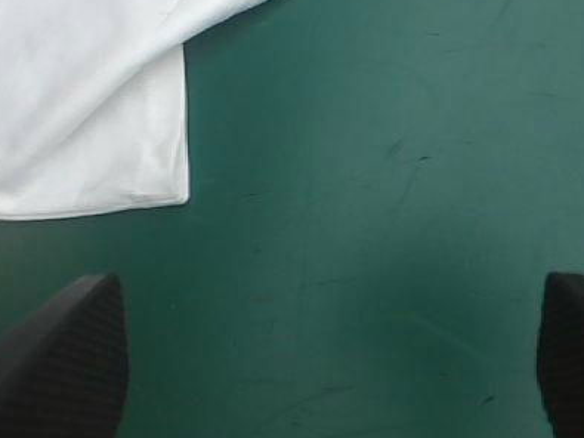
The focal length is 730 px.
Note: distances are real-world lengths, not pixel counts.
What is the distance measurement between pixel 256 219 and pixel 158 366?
0.246 ft

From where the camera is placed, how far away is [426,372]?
1.009 feet

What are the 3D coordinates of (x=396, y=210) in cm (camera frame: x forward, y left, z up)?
(31.4, -4.5, 0.3)

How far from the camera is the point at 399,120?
31.6cm

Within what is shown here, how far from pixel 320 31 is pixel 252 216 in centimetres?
8.9

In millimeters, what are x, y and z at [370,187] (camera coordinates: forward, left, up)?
(316, -34, 14)

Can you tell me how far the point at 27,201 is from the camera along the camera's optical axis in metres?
0.342

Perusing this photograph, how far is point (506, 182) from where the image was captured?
30.6cm

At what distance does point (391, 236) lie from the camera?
12.34 inches

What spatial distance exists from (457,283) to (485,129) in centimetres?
6.6

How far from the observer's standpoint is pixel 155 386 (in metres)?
0.328

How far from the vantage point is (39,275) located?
34.1cm

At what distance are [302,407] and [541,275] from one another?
113 millimetres

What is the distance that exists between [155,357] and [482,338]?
0.139 meters

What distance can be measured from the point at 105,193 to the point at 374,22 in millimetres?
144

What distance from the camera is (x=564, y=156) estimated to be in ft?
0.992

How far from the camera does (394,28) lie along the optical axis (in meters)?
0.319

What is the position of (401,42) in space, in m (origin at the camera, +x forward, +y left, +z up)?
(0.318, -0.049, 0.079)
